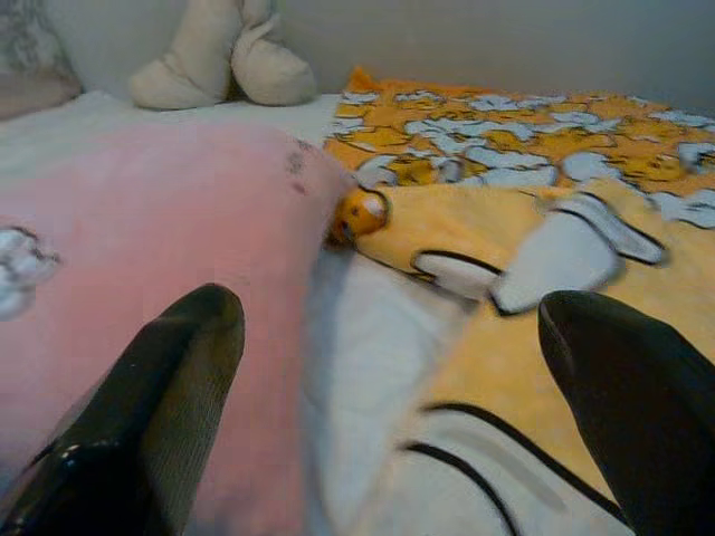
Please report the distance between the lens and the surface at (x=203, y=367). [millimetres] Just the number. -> 78
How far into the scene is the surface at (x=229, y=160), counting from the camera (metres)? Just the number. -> 0.339
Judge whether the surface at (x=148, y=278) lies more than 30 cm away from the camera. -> no
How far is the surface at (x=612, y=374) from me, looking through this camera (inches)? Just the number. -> 3.1
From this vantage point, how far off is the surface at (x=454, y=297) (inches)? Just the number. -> 15.1
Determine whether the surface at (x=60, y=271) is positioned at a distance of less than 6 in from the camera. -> no
